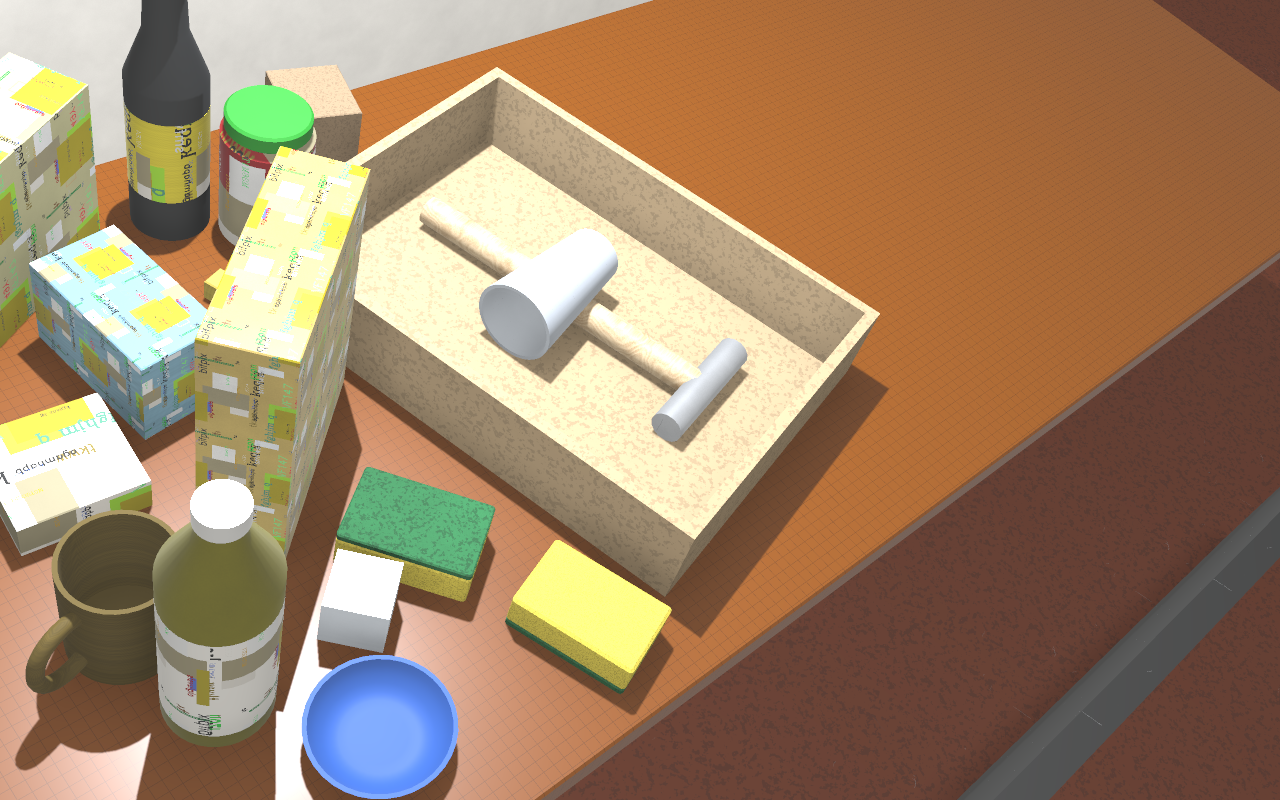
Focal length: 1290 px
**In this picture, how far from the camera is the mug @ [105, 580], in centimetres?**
About 80.5cm.

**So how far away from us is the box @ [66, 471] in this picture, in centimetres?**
Its depth is about 82.9cm.

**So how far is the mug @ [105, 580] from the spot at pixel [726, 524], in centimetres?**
Straight line: 43.4cm.

